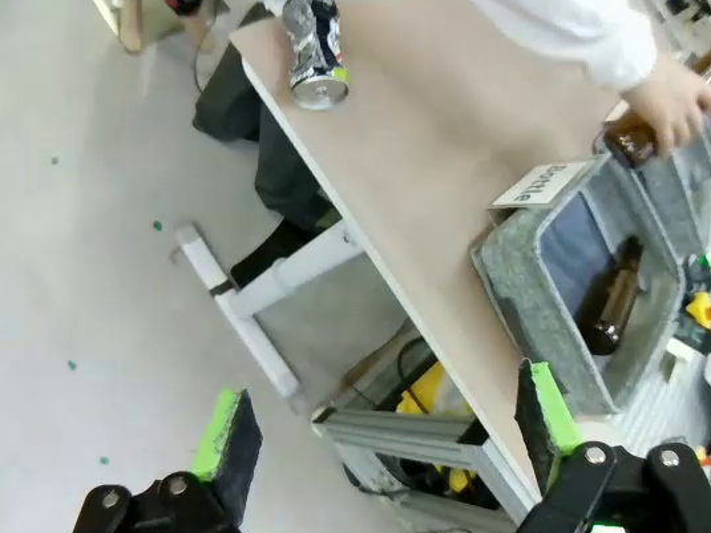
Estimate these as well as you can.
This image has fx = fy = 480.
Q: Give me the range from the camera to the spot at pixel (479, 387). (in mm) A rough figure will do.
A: 456mm
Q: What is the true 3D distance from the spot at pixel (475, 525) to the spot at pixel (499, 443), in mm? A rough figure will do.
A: 534mm
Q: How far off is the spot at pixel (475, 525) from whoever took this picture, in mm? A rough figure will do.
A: 863mm
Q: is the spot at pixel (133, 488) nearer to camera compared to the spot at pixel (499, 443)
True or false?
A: false
